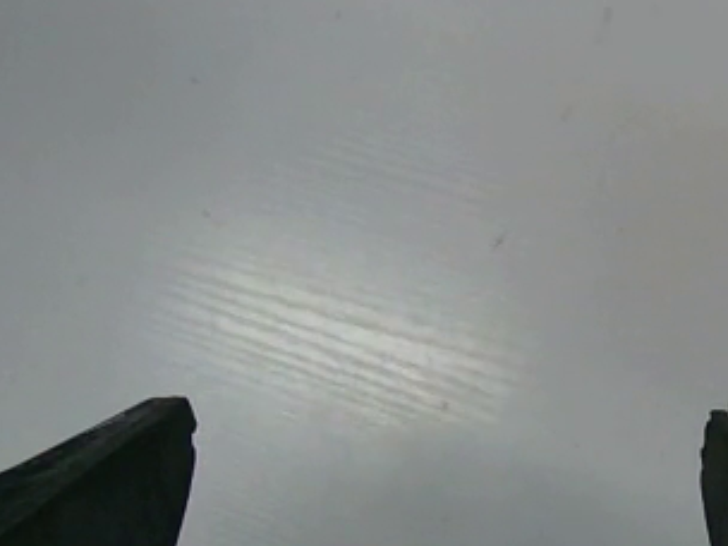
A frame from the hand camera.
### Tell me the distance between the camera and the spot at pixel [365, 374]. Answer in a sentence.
The estimated depth of the spot at pixel [365, 374] from the camera is 373 mm.

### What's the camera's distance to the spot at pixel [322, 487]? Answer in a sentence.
From the lens, the spot at pixel [322, 487] is about 367 mm away.

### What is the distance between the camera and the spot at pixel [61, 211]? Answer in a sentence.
The camera is separated from the spot at pixel [61, 211] by 393 mm.

